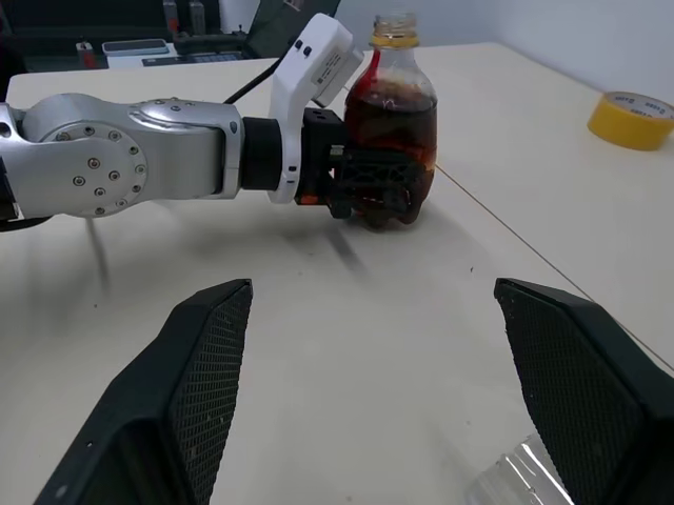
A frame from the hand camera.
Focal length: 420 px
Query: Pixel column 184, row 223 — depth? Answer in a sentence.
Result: Its depth is about 31.5 cm.
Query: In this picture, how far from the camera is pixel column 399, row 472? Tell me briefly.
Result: Close to 19.6 cm.
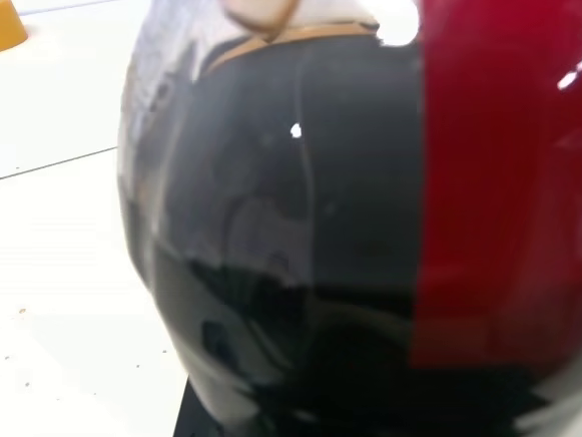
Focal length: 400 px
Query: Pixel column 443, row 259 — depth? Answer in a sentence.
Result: Its depth is about 13.3 cm.
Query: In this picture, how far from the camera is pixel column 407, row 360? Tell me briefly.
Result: Close to 8.5 cm.
